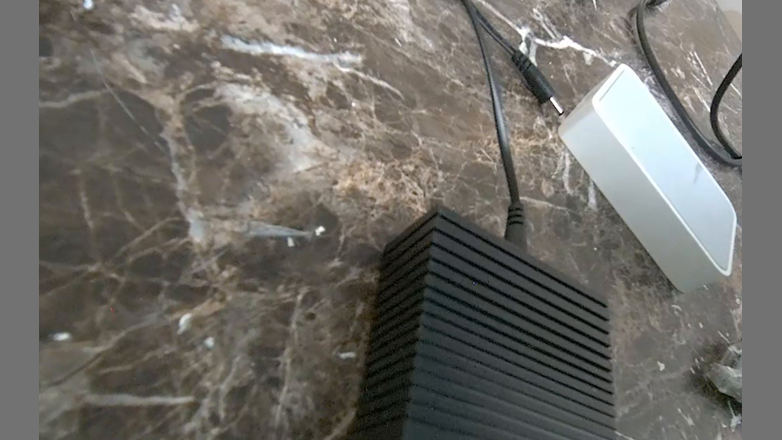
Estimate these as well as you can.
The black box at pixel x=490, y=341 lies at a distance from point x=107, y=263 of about 83 mm.
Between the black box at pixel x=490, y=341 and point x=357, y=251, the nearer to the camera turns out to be the black box at pixel x=490, y=341.
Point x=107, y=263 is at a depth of 102 mm.
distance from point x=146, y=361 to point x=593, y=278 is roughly 160 mm
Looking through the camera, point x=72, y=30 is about 121 mm away.
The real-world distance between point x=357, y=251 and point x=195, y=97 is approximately 56 mm.
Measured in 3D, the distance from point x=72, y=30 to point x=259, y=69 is 43 mm.
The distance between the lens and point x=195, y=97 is 129 mm.
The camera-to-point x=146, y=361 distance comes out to 97 mm.
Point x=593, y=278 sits 187 mm from the camera.
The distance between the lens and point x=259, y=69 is 144 mm.
